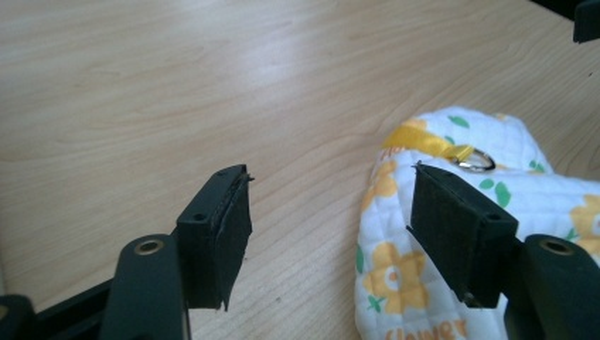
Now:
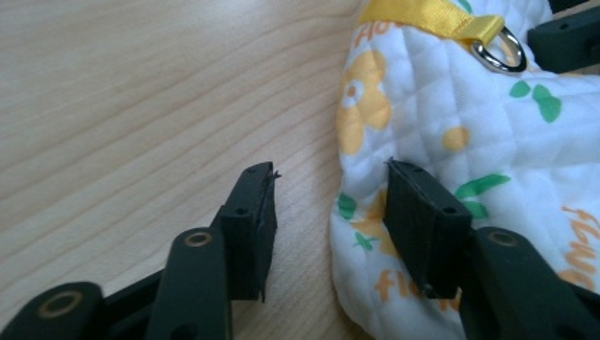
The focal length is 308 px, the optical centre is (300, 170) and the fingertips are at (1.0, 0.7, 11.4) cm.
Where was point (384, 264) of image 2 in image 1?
[389, 324]
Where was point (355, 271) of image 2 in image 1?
[370, 330]
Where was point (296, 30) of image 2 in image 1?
[336, 145]
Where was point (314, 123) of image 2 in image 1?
[348, 215]
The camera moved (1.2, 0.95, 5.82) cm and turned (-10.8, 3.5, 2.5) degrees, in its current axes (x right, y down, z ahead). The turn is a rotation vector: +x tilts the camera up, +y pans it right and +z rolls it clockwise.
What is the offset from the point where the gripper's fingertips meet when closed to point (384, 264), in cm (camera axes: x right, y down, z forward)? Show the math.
Same point in image 1: (389, 324)
Lens distortion: small, but the parallax is too slight for a reliable depth
Estimated depth ≈ 8.2 cm
Right of the camera = (x − centre x) × depth ÷ focal length = (384 − 300) × 8.2 ÷ 308 = 2.2 cm
Down from the camera = (y − centre y) × depth ÷ focal length = (264 − 170) × 8.2 ÷ 308 = 2.5 cm
From the fingertips = (right, down, depth) − fingertips = (2.2, 2.5, 8.2) − (1.0, 0.7, 11.4) = (1.2, 1.8, -3.2) cm
Would closing now pinch that exact spot? maybe
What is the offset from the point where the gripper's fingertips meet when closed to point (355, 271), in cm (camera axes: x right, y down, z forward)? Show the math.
Same point in image 1: (370, 330)
Lens distortion: too large to triangulate
Estimated depth ≈ 8.3 cm
Right of the camera = (x − centre x) × depth ÷ focal length = (355 − 300) × 8.3 ÷ 308 = 1.5 cm
Down from the camera = (y − centre y) × depth ÷ focal length = (271 − 170) × 8.3 ÷ 308 = 2.7 cm
From the fingertips = (right, down, depth) − fingertips = (1.5, 2.7, 8.3) − (1.0, 0.7, 11.4) = (0.5, 2.0, -3.1) cm
Would closing now pinch that exact spot? maybe
